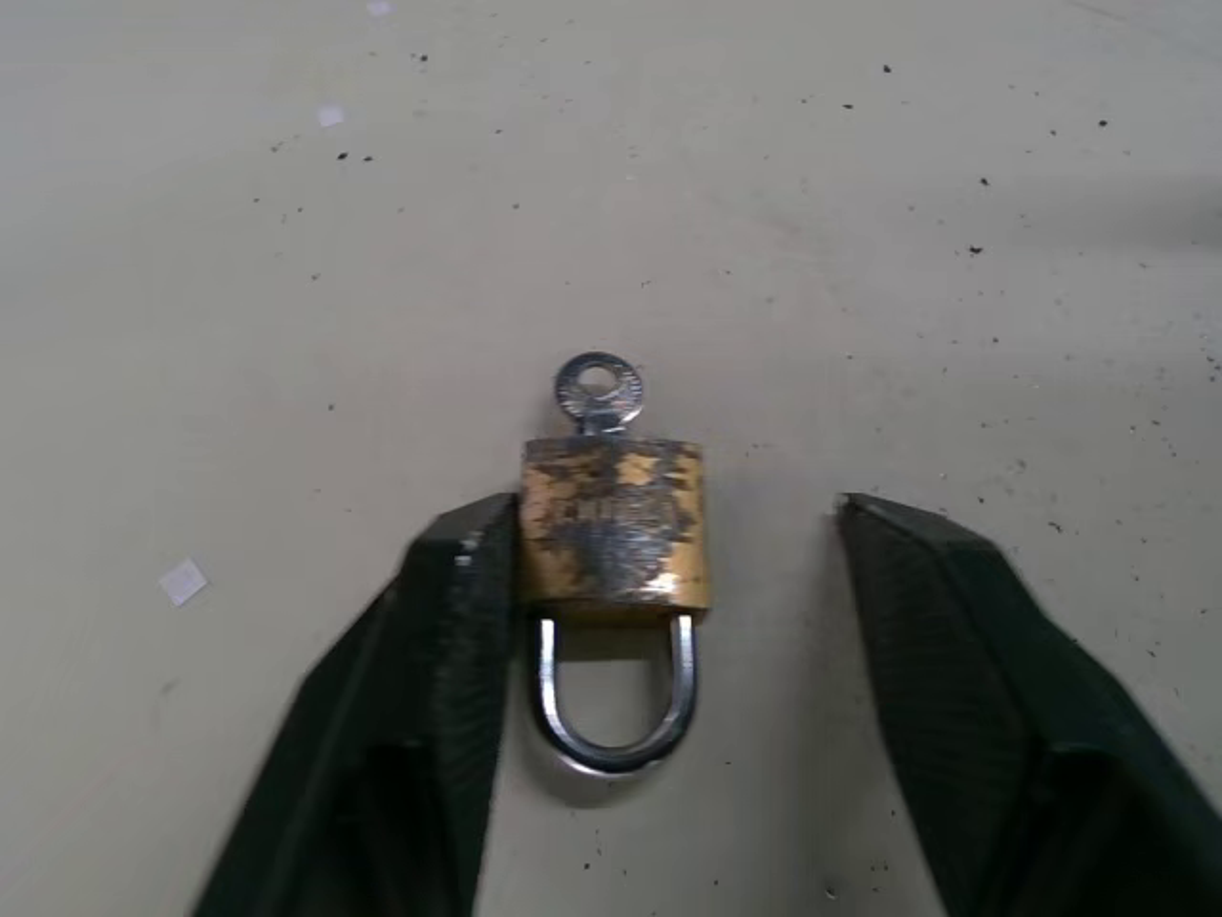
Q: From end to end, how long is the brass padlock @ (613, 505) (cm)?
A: 5.6 cm.
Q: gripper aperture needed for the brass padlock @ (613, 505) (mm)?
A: 22 mm.
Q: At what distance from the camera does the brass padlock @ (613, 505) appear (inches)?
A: 3.7 in.
